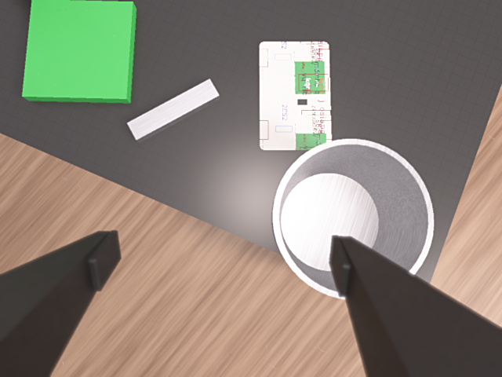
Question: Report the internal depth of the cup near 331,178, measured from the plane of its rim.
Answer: 0.062 m.

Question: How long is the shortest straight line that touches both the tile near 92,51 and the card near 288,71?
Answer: 0.098 m.

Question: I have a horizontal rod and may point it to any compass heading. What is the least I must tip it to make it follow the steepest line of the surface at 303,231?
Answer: 0 deg.

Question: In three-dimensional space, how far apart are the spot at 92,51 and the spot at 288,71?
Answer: 0.149 m.

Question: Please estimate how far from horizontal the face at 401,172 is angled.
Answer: 89 deg.

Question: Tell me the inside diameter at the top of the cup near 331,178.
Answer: 0.085 m.

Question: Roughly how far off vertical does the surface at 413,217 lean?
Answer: 2 deg.

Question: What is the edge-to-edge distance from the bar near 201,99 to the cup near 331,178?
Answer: 0.082 m.

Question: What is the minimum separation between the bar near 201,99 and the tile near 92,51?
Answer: 0.016 m.

